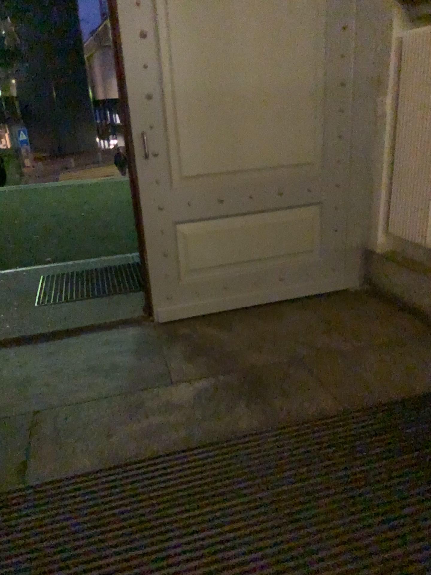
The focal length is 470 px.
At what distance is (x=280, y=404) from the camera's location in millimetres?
2207

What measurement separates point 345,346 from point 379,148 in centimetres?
131

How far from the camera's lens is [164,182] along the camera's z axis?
9.20ft

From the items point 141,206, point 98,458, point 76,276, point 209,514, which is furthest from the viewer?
point 76,276

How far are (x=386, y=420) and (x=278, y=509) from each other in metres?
0.69

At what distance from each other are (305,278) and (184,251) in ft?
2.91

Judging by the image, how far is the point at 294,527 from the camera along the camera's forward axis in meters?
1.59

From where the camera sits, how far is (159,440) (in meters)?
2.02

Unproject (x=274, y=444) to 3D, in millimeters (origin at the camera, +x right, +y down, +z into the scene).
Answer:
(245, 675, 1951)

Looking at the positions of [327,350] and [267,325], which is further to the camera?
[267,325]

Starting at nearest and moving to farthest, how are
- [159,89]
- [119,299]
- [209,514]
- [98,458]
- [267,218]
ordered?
[209,514]
[98,458]
[159,89]
[267,218]
[119,299]

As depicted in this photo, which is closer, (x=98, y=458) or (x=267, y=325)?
(x=98, y=458)

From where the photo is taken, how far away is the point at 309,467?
6.01ft

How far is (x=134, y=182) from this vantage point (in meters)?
2.78

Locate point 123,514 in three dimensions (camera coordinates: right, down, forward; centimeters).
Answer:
(-32, 82, 167)

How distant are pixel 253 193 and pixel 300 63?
802 millimetres

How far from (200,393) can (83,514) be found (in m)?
0.81

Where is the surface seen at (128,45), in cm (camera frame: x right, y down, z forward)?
(-47, -128, 255)

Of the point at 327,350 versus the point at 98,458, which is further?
the point at 327,350

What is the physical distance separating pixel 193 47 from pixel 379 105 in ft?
3.99

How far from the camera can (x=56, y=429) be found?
6.95 ft

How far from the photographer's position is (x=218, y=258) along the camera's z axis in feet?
10.1

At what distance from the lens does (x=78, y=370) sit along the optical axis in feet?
8.47
